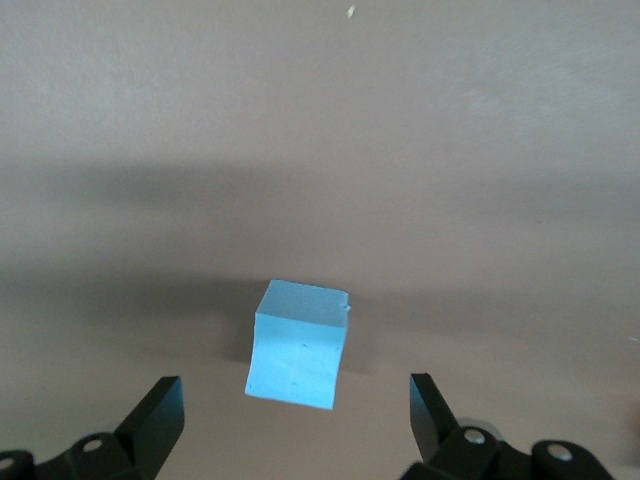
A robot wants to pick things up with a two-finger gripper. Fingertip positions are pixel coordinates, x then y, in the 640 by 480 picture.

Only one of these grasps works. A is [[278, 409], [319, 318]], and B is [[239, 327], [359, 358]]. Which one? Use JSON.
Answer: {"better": "B", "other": "finger_hits_object"}

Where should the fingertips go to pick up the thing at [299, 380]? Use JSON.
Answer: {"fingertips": [[244, 330], [355, 349]]}

